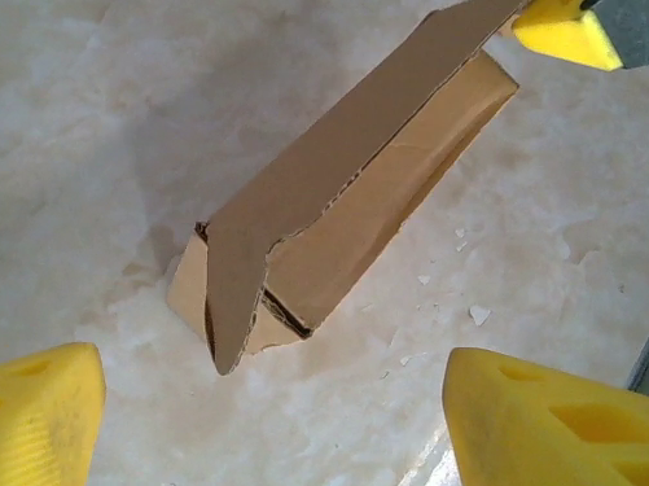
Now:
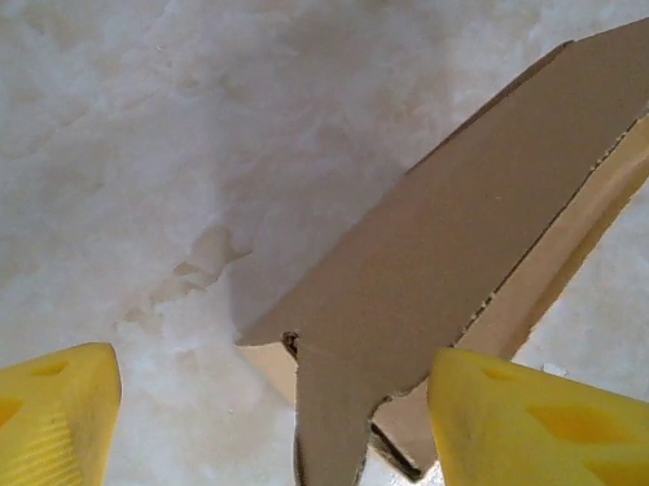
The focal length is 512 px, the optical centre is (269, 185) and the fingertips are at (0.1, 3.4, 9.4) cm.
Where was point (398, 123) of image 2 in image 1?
[309, 118]
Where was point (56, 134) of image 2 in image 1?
out of view
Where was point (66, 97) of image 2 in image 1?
[1, 130]
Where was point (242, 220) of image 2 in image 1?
[181, 219]
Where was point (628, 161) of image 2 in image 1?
[479, 102]
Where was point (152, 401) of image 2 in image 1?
[115, 395]
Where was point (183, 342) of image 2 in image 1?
[139, 336]
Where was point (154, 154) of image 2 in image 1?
[92, 171]
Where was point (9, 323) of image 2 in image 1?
out of view
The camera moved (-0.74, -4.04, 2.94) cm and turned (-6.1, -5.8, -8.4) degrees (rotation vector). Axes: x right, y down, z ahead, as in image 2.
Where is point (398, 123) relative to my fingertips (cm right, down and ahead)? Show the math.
Match in image 1: (309, 118)
Lens distortion: small
Corrected for the turn = (309, 118) rotated by (6.1, 5.8, 8.4) degrees = (377, 71)
Parallax in y = 71 - 123 = -52 px
Pixels from centre = 71 - 185 = -114 px
Depth = (focal length * move down - pixels from centre * move ahead) / parallax = (512 * (-4.04) - (-114) * 2.94) / (-52) = (-2068.48 - (-335.16)) / (-52) = -1733.32 / (-52) = 33.3 cm
Right of the camera = (x - centre x) * depth / focal length = (398 - 269) * 33.3 / 512 = 8.4 cm
Down from the camera = (y - centre y) * depth / focal length = (123 - 185) * 33.3 / 512 = -4.0 cm
From the fingertips = (right, down, depth) - fingertips = (8.4, -4.0, 33.3) - (0.1, 3.4, 9.4) = (8.3, -7.4, 23.9) cm
Would closing now pinch that exact spot? no
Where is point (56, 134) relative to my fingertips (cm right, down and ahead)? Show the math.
Match in image 1: out of view, so can't triangulate
Depth ~ 30.0 cm
Right of the camera = (x - centre x) * depth / focal length = (56 - 269) * 30.0 / 512 = -12.5 cm
Down from the camera = (y - centre y) * depth / focal length = (134 - 185) * 30.0 / 512 = -3.0 cm
From the fingertips = (right, down, depth) - fingertips = (-12.5, -3.0, 30.0) - (0.1, 3.4, 9.4) = (-12.6, -6.4, 20.6) cm
Would closing now pinch that exact spot? no
